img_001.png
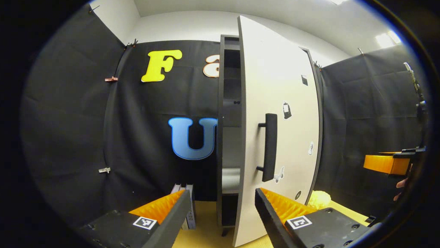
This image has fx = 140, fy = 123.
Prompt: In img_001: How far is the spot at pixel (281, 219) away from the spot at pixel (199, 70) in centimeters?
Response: 96.7

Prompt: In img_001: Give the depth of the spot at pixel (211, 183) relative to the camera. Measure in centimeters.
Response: 80.6

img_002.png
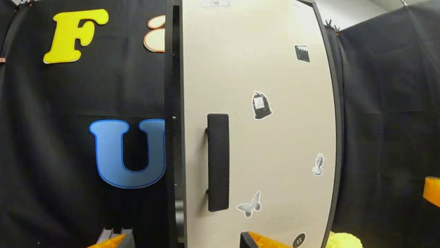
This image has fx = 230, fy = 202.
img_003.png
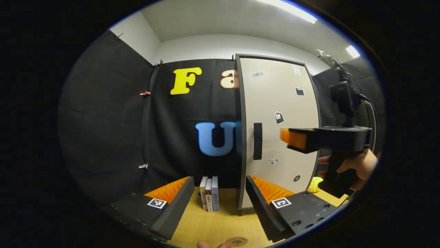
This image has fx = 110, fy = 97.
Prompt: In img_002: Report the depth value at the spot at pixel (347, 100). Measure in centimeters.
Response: 114.1

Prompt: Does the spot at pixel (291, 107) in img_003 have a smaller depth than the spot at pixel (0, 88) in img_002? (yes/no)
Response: Yes.

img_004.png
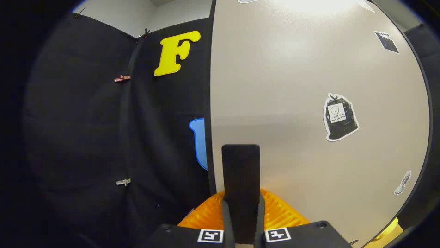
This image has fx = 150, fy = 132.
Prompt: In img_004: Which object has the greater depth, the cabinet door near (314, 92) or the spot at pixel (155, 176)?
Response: spot at pixel (155, 176)

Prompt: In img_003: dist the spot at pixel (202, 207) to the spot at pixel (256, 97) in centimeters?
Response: 77.7

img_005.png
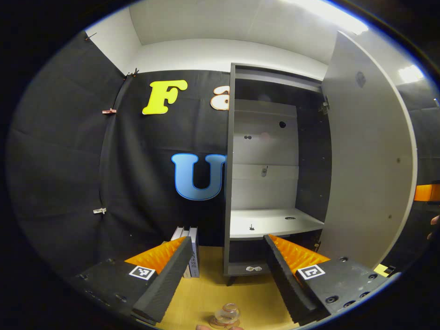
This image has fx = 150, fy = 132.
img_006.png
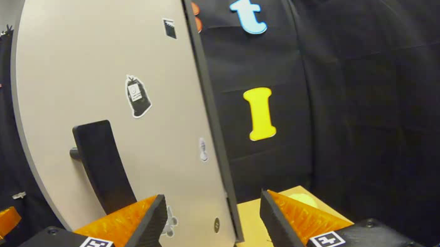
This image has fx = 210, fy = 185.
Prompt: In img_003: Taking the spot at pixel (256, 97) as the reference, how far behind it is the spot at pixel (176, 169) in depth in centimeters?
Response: 45.1

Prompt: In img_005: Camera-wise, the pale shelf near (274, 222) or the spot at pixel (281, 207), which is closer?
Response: pale shelf near (274, 222)

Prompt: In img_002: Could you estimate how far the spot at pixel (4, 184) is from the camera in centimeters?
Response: 56.0

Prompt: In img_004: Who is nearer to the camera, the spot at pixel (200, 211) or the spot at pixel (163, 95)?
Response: spot at pixel (200, 211)

